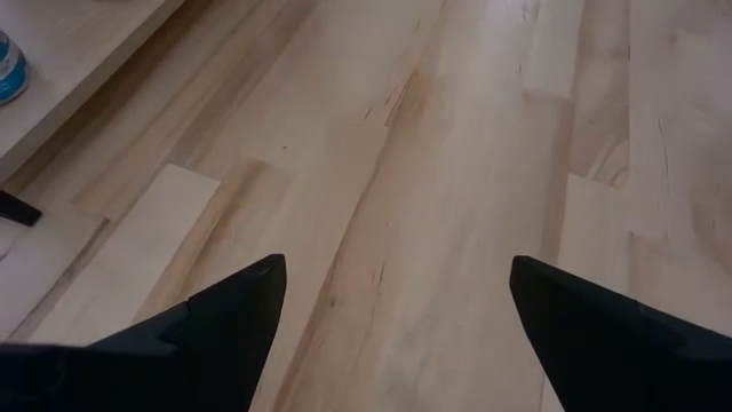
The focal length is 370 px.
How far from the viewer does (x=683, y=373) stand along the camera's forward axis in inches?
2.18

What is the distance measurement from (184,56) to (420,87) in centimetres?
19.8

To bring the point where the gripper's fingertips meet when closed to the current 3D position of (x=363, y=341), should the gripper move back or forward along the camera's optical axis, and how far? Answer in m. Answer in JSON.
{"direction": "forward", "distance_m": 0.103}

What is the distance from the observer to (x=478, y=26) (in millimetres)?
354

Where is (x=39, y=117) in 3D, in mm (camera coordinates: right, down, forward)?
(-190, -53, 212)

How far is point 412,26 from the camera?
34.6 cm

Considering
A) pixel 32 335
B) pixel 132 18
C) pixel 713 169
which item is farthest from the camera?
pixel 713 169

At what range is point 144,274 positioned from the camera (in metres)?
0.22

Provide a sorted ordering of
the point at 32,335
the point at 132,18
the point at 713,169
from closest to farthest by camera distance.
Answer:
the point at 32,335
the point at 132,18
the point at 713,169

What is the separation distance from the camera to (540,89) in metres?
0.32

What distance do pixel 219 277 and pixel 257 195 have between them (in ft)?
0.20

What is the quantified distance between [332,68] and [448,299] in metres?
0.21

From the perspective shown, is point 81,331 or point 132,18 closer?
point 81,331

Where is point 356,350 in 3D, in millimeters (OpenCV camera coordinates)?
(-7, 80, 210)

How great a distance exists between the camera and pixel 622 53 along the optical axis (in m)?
0.35

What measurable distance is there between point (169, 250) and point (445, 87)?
9.58 inches

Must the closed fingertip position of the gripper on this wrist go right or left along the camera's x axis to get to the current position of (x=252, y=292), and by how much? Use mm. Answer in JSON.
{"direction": "left", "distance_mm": 36}

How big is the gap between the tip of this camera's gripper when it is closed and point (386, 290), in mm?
122

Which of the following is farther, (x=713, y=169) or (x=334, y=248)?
(x=713, y=169)

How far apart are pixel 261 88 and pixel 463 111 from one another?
0.16 m

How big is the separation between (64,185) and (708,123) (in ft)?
1.66

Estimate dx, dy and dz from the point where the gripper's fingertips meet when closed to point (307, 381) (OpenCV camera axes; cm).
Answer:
(-4.3, 7.5, 9.1)

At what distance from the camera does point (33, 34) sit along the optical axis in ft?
0.79

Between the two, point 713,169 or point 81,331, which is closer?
point 81,331

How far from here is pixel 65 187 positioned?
24.2cm

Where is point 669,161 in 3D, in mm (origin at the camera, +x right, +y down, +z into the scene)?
(242, -38, 294)

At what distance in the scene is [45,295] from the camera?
0.21 meters
